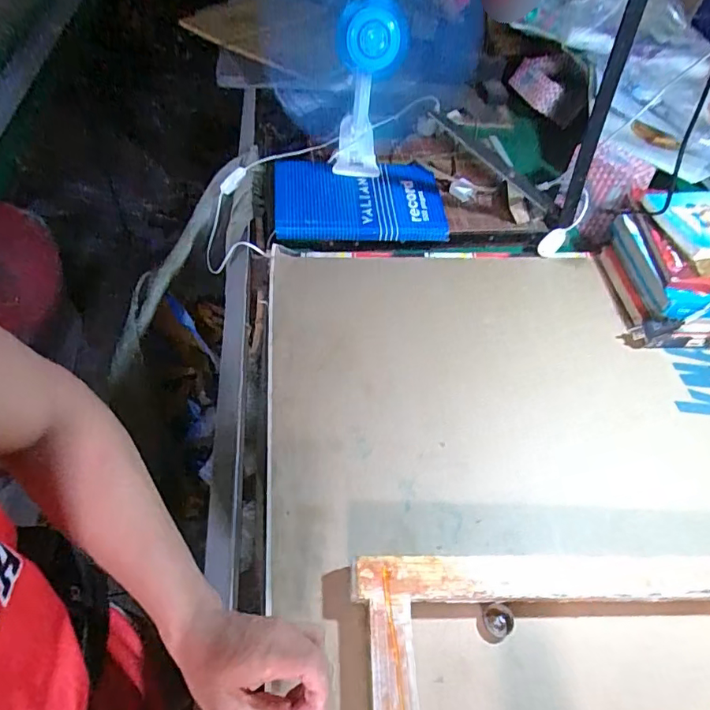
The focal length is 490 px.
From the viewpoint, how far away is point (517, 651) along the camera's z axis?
478 mm

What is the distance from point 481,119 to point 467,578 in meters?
0.957

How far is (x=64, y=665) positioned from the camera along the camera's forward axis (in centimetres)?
37.3

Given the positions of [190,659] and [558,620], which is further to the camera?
[558,620]

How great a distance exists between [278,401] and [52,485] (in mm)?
281

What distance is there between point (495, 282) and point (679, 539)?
1.397 ft

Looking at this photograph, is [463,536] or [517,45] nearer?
[463,536]

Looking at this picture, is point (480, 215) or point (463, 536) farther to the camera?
point (480, 215)

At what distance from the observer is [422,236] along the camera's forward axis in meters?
0.805

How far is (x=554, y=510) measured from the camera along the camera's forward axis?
0.563 meters

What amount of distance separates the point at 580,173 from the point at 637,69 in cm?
44.2

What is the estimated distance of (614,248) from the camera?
0.806 m

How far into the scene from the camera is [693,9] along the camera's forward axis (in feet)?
4.401

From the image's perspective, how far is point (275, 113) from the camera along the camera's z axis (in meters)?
0.985

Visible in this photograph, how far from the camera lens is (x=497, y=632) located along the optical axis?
0.484 m

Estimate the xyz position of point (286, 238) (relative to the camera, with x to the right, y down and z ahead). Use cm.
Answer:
(-10.9, -18.6, 78.2)

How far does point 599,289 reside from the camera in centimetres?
77.6

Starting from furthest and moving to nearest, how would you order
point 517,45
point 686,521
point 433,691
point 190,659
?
point 517,45 > point 686,521 > point 433,691 > point 190,659

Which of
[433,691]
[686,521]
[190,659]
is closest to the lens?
[190,659]

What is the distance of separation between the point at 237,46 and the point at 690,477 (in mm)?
1005

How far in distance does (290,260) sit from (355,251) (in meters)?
0.110

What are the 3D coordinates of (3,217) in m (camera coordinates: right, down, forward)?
(-0.947, -0.371, 1.319)

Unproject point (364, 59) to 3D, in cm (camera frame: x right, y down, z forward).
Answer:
(1.4, -44.0, 72.8)
